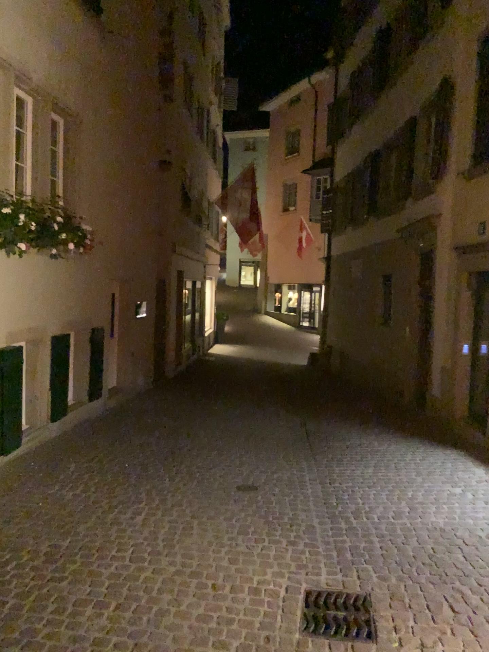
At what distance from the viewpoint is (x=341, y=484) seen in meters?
4.96

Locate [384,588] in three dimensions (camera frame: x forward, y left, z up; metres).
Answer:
(3.23, -0.84, -1.61)

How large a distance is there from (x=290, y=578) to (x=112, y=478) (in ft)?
7.13

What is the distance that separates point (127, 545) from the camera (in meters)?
3.61

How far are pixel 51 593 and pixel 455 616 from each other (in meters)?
2.23

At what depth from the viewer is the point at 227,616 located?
114 inches

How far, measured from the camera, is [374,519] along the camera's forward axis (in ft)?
13.7

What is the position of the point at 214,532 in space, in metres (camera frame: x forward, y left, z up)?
(3.88, 0.21, -1.53)

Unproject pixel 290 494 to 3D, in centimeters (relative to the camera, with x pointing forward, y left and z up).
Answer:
(470, -41, -152)

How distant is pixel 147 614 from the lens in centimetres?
286

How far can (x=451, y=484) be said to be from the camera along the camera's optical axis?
16.3ft

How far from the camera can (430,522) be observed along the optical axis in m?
4.14

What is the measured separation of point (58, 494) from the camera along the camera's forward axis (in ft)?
14.7

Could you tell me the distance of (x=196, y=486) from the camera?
478 cm
